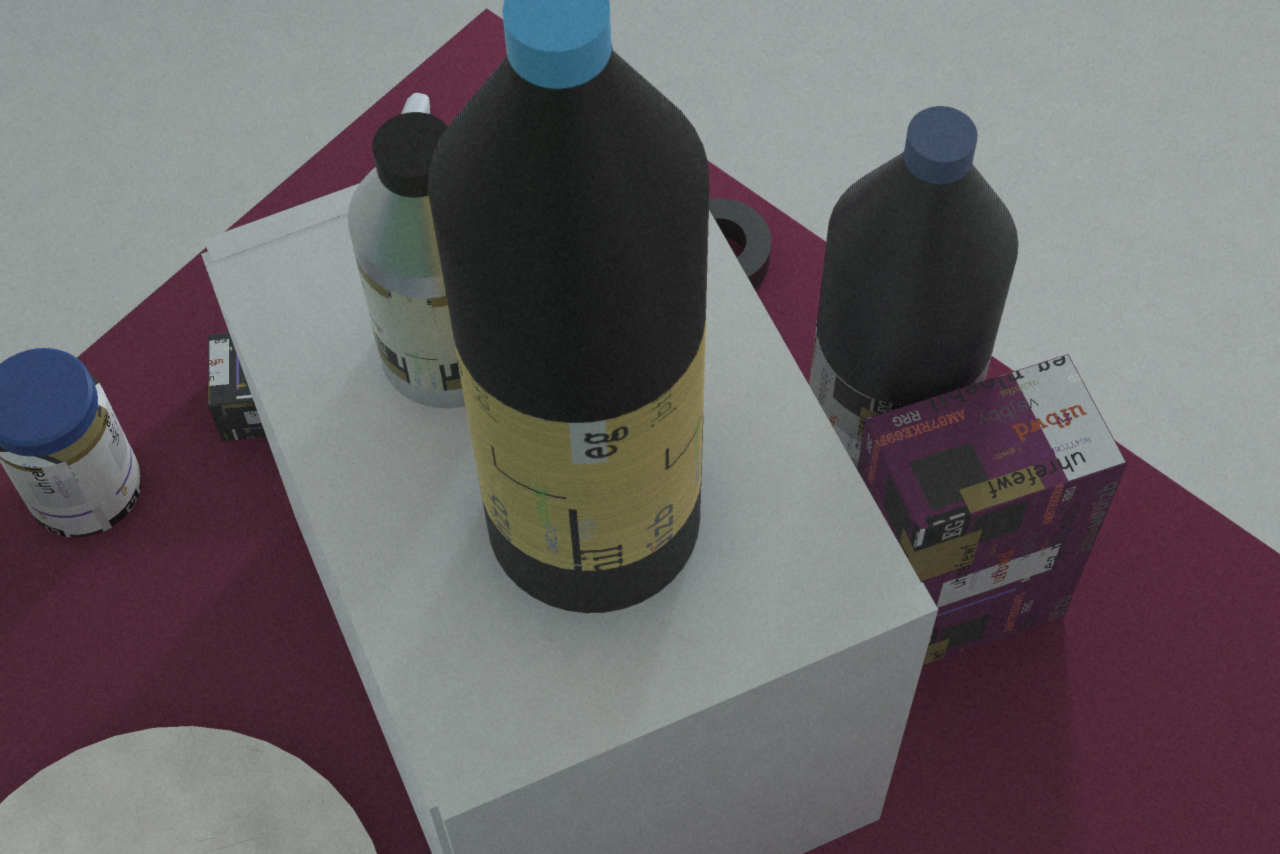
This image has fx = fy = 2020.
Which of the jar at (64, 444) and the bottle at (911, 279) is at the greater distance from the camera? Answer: the jar
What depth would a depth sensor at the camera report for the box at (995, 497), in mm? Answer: approx. 931 millimeters
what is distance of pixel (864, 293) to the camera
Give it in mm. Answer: approx. 916 millimeters
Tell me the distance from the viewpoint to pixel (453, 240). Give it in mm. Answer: approx. 617 millimeters
